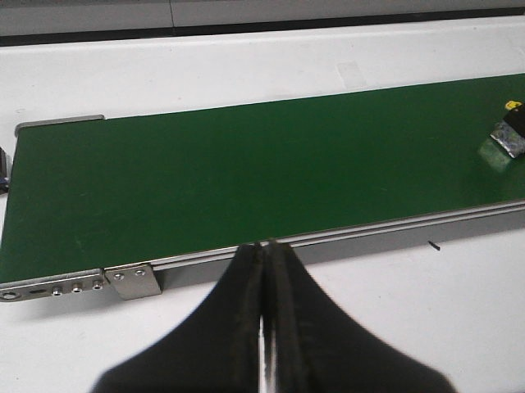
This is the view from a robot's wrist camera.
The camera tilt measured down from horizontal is 59 degrees.
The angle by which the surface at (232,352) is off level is 51 degrees.
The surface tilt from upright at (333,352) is 39 degrees.
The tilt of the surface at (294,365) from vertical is 35 degrees.
